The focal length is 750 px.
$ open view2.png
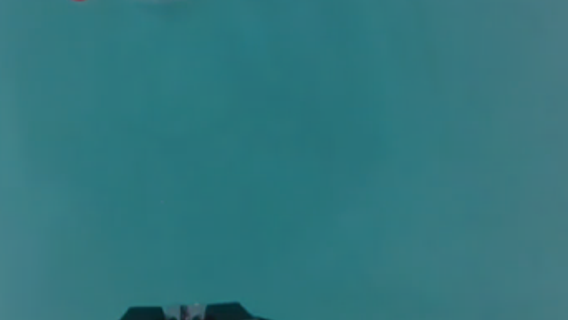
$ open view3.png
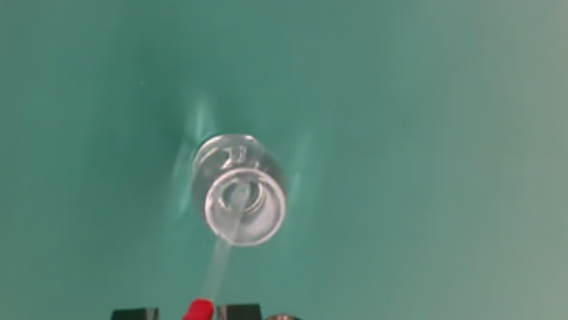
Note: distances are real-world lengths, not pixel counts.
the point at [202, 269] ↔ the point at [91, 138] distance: 10 cm.
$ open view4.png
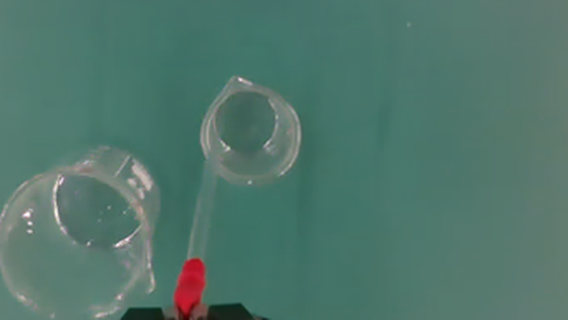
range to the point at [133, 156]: 51 cm.
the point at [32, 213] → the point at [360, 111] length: 24 cm.
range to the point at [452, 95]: 52 cm.
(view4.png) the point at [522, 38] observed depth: 52 cm.
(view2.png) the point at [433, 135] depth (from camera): 46 cm.
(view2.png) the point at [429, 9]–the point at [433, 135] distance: 7 cm.
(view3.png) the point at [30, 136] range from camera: 40 cm.
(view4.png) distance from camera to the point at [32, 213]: 51 cm.
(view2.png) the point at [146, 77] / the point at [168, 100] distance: 2 cm.
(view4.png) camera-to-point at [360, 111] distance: 52 cm.
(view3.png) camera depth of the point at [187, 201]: 41 cm.
